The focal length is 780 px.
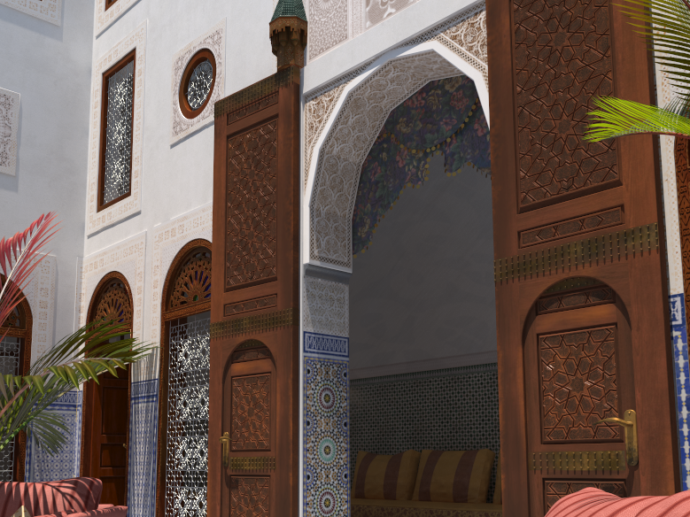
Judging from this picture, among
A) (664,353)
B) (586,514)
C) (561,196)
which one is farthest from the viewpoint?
(561,196)

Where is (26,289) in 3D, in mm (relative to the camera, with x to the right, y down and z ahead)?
(-1996, 203, 4927)

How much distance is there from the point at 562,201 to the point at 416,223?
12.4ft

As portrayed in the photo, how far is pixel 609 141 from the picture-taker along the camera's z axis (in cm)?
238

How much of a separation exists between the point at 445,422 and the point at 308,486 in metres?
2.57

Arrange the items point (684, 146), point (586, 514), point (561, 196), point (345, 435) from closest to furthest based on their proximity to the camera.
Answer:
point (586, 514), point (684, 146), point (561, 196), point (345, 435)

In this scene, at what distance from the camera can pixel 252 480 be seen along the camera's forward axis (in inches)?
133

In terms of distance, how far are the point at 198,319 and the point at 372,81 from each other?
547 cm

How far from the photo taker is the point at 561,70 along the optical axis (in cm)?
257

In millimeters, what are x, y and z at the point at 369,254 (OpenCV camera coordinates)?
(210, -28, 6583)

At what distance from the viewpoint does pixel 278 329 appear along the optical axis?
3.42 m

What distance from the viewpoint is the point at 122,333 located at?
10.2 feet

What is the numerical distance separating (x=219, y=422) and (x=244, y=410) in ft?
0.55

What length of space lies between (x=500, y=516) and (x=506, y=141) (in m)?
2.56

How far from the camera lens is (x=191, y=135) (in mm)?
4417

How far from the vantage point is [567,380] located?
92.2 inches

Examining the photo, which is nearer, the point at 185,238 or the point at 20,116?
the point at 185,238

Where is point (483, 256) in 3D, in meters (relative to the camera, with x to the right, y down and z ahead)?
(1.01, -0.01, 5.68)

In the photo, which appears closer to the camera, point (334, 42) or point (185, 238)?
point (334, 42)

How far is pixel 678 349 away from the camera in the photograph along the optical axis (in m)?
2.15

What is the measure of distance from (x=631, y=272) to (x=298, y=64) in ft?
6.62

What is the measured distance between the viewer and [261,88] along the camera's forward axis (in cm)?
381

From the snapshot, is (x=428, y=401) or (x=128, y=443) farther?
(x=428, y=401)
